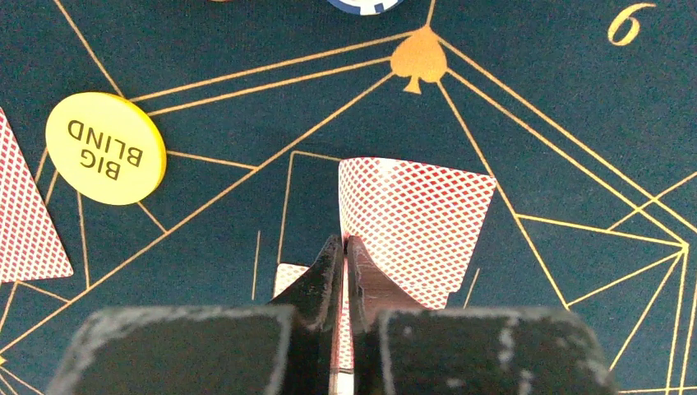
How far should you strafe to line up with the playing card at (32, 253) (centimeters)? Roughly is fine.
16cm left.
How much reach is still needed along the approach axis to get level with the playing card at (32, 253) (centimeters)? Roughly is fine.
About 1cm.
